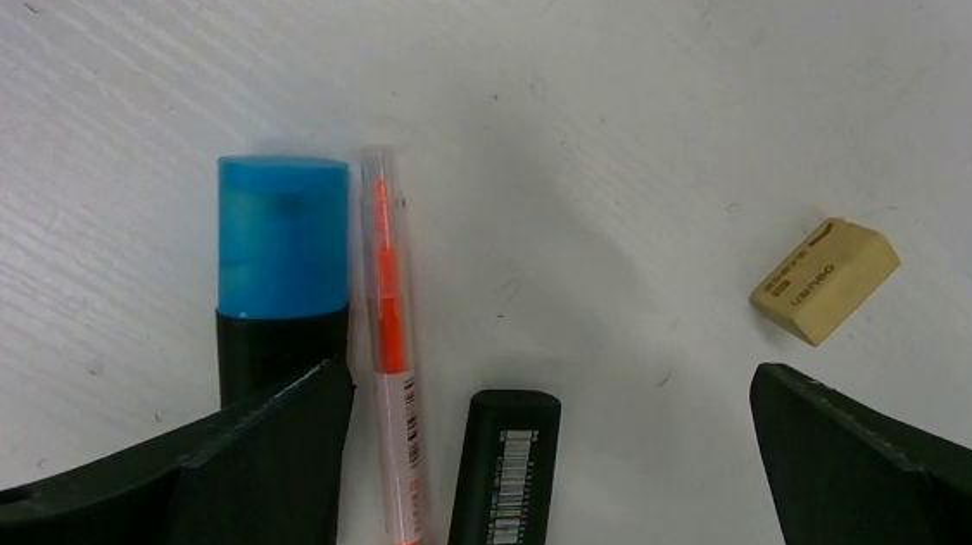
Numbering the items starting from the image's right edge, which gets number 1, the eraser or the green highlighter at (498,526)?
the eraser

Nudge the eraser a little leftward in the picture: are the blue highlighter at (277,268) and the eraser then further apart or closer together?
closer together

Rotating the picture 90 degrees counterclockwise, which would sit farther left, the eraser or the green highlighter at (498,526)?
the eraser

Told to pick the object farther left in the photo, which should the robot choose: the blue highlighter at (277,268) or the green highlighter at (498,526)?
the blue highlighter

